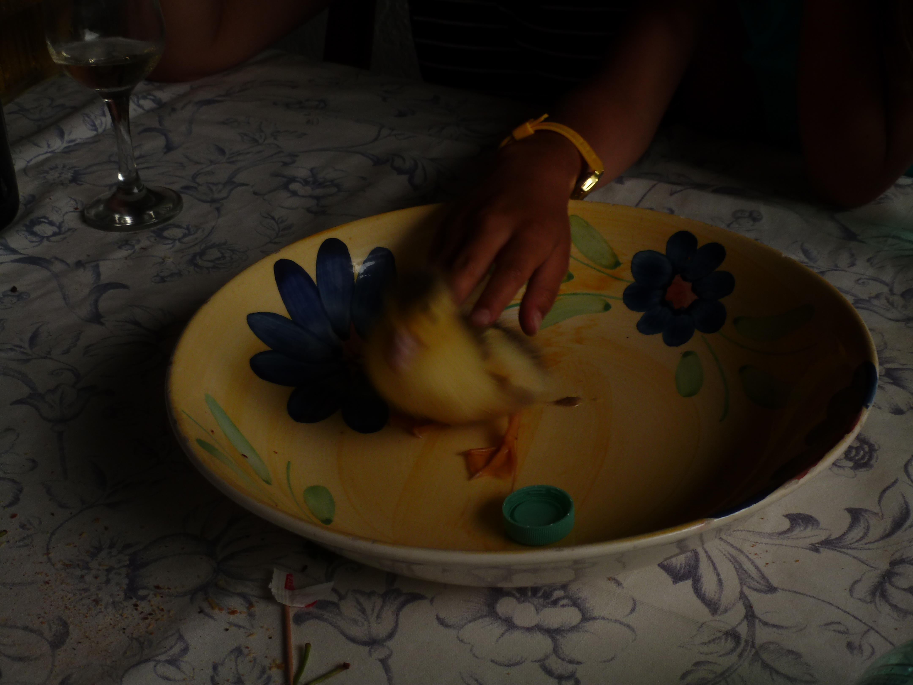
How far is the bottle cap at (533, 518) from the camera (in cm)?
60.0
